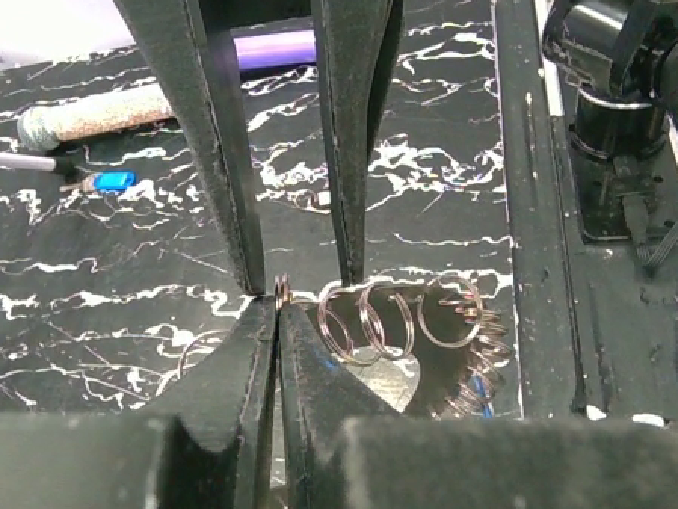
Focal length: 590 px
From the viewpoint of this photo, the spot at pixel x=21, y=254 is 0.571 metres away.
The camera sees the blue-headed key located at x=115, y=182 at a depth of 0.595 metres.
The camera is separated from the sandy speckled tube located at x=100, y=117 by 0.622 metres.
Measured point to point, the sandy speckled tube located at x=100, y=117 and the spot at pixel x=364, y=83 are 0.583 metres apart.
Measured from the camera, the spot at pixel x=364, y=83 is 0.117 metres away.
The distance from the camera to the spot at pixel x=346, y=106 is 0.118 metres.
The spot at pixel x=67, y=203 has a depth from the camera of 0.599 metres.
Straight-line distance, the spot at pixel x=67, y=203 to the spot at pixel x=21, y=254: 0.070 metres.
